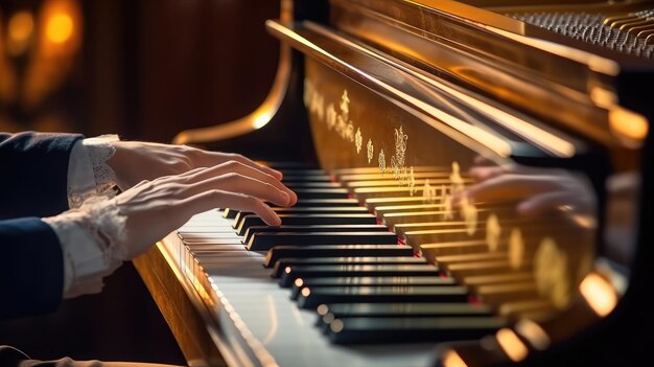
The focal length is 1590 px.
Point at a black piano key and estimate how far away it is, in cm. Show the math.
Pixel: (412, 329)
Endpoints: (328, 331), (506, 323)
Size in the image = sqrt((506 - 328)**2 + (331 - 323)**2) = 178 px
Physical size ~ 9.0 cm
Depth = focal length * physical size / size in the image = 1590 * 9.0 / 178 = 80.4 cm
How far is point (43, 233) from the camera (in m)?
0.877
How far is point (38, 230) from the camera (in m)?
0.877
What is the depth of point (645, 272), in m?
0.719
